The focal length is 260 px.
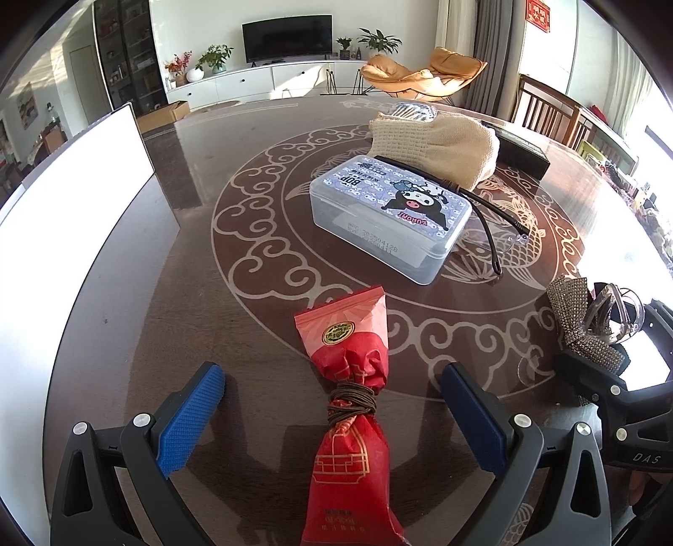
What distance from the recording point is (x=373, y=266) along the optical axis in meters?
0.16

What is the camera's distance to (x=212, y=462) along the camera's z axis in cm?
9.3

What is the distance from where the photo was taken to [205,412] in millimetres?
91

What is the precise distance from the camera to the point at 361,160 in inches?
6.64

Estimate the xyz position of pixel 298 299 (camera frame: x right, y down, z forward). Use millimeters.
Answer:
(-18, 4, 143)

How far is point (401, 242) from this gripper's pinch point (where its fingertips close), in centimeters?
7.3

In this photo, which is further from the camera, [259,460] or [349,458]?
[259,460]

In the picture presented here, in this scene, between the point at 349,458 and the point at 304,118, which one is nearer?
the point at 349,458

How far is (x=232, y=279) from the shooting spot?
15.2cm

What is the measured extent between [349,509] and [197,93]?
3.21 meters

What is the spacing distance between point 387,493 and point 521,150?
381 millimetres

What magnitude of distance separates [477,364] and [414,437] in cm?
5.2

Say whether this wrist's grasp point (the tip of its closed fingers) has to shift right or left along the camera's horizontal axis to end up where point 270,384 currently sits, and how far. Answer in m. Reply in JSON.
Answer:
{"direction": "left", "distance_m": 0.028}

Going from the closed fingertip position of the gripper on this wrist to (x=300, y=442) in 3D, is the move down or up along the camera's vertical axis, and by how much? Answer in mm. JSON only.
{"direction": "down", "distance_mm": 33}

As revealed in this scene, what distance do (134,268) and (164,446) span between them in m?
0.16

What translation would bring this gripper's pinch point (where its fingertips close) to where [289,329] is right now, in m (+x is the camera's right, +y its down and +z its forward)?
(-0.021, -0.015, 0.003)

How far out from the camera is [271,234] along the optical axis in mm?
173

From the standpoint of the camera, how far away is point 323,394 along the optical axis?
0.11 metres

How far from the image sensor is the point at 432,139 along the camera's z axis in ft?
0.55

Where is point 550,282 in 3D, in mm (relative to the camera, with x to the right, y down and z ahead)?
(173, -7, 149)

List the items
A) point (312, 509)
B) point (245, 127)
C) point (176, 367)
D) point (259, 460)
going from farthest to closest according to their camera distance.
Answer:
point (245, 127), point (176, 367), point (259, 460), point (312, 509)

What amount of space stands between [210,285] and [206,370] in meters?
0.07

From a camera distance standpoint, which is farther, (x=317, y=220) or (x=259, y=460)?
(x=317, y=220)

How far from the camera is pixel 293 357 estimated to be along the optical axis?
12.5 centimetres

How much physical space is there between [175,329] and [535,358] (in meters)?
0.22

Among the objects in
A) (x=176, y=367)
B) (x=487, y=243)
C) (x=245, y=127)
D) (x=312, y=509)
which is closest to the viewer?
(x=312, y=509)

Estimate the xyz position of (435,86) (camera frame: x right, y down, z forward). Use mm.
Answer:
(698, -1360, 1211)
